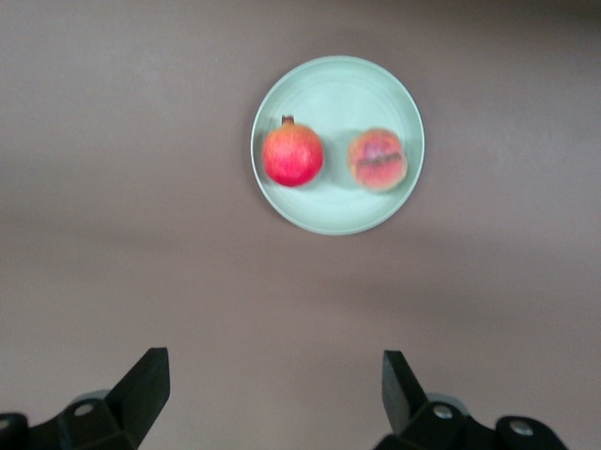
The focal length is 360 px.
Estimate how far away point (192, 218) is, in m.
0.512
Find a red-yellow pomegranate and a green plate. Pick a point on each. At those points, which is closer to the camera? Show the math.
Red-yellow pomegranate: at (293, 149), depth ~ 41.9 cm
Green plate: at (341, 96), depth ~ 47.7 cm
Comparison: 41.9 < 47.7
Closer to the camera: red-yellow pomegranate
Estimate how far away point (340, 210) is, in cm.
50.6
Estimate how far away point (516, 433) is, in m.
0.093
